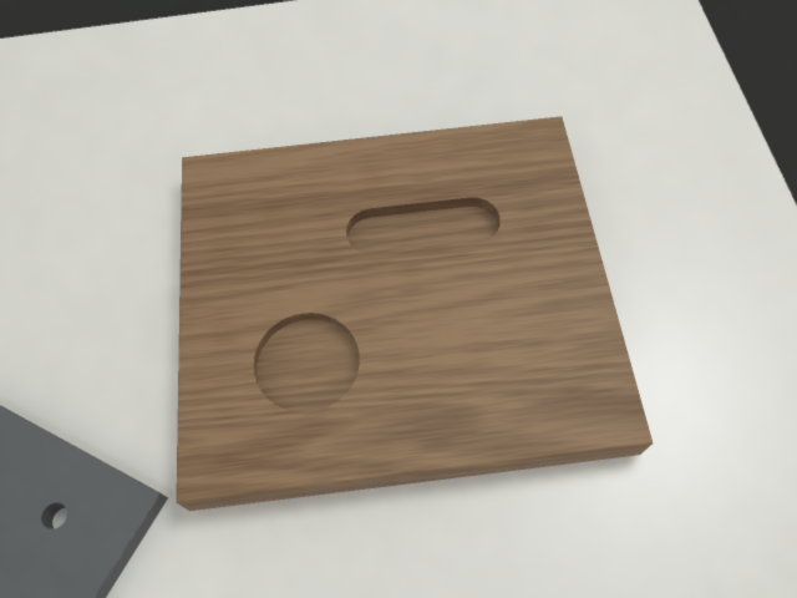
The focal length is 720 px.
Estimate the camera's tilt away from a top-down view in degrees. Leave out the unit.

26

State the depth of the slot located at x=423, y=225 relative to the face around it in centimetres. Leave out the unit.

0.8

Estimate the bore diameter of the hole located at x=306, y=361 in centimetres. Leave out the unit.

4.4

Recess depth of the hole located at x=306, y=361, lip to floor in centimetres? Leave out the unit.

0.7

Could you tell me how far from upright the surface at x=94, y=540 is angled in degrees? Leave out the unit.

90

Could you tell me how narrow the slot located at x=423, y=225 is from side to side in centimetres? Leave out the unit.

2.4

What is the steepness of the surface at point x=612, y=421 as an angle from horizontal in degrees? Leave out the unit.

0

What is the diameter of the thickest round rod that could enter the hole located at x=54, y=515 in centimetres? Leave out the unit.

1.0

